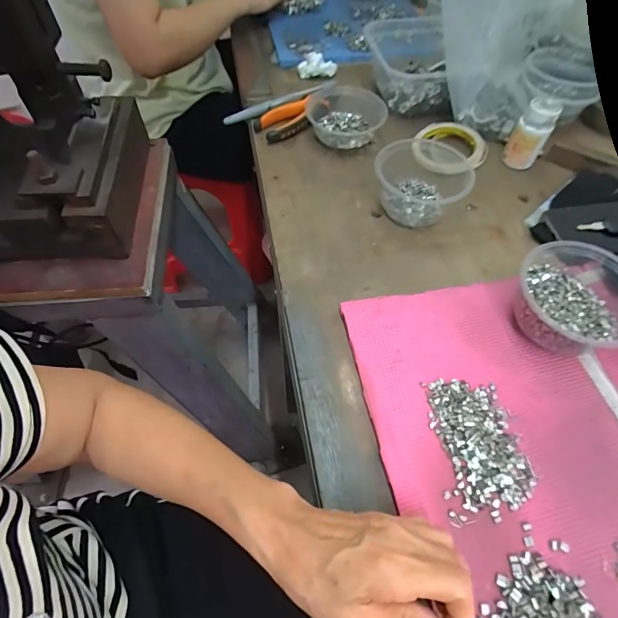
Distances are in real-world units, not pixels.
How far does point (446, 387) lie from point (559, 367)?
0.396 feet

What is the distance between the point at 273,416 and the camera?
1.077 m

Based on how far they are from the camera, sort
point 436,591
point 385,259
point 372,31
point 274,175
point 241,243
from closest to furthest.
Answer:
1. point 436,591
2. point 385,259
3. point 274,175
4. point 372,31
5. point 241,243

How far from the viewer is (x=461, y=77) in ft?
1.792

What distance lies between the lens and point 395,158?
19.33 inches

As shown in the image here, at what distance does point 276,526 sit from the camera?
0.255 m

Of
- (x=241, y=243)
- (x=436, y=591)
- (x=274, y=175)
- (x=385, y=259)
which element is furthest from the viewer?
(x=241, y=243)

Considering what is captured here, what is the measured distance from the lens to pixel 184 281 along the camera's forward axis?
1.238 meters

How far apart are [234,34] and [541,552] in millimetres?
883

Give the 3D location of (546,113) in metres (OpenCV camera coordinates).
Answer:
(0.301, -0.248, 0.494)

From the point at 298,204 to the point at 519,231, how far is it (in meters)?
0.282

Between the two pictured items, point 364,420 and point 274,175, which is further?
point 274,175

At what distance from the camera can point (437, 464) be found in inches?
13.11

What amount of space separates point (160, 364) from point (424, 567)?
0.518 meters

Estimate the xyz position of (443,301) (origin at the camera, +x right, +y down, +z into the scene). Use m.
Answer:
(0.146, -0.008, 0.422)

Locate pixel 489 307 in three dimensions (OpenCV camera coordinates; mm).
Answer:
(193, -1, 416)

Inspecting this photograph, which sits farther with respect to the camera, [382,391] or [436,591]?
[382,391]

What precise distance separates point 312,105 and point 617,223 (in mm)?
430

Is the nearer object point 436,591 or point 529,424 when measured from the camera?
point 436,591

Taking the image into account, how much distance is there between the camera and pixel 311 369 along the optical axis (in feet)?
1.282

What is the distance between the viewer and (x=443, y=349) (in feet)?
1.280

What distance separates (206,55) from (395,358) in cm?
71.6

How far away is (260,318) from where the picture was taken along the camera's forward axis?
111.9 centimetres
